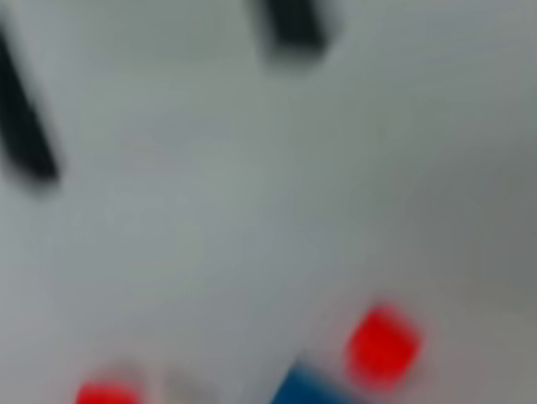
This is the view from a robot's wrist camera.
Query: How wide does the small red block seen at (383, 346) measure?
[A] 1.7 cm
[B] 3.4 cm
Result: [A] 1.7 cm
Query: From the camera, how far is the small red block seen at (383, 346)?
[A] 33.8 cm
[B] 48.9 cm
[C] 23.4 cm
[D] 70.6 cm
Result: [A] 33.8 cm
